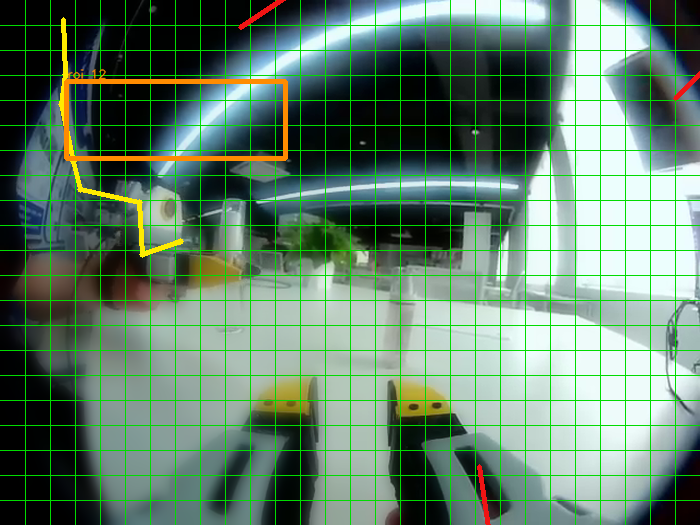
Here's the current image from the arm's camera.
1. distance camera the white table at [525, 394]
The white table at [525, 394] is at a depth of 0.6 ft.
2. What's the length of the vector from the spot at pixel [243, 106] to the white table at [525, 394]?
Straight-line distance, the spot at pixel [243, 106] to the white table at [525, 394]: 11.4 ft.
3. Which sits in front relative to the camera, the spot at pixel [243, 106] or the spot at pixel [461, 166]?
Depth-wise, of the spot at pixel [243, 106] and the spot at pixel [461, 166], the nearer is the spot at pixel [243, 106].
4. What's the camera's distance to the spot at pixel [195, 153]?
The spot at pixel [195, 153] is at a depth of 9.8 ft.
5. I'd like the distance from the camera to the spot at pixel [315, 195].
The distance between the lens and the spot at pixel [315, 195] is 15.4 ft.
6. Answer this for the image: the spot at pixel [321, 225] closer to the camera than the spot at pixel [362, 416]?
No
